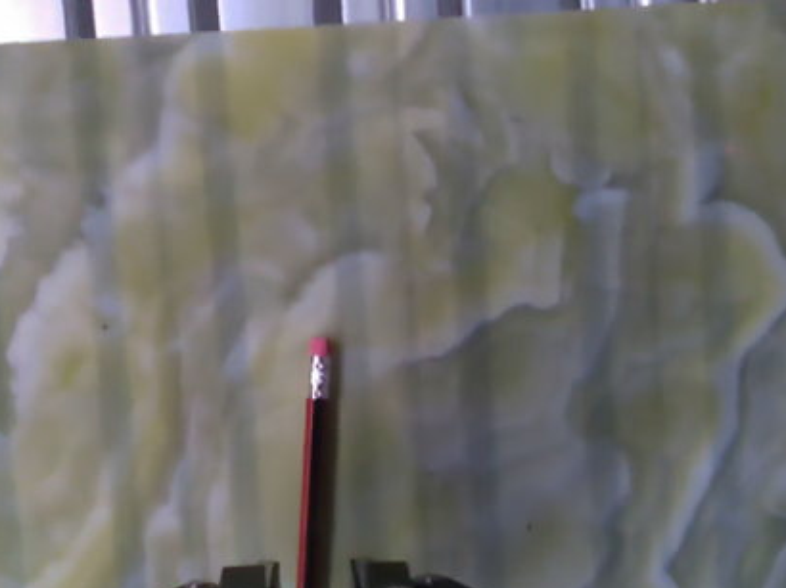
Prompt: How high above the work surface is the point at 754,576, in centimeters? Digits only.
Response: 0.0

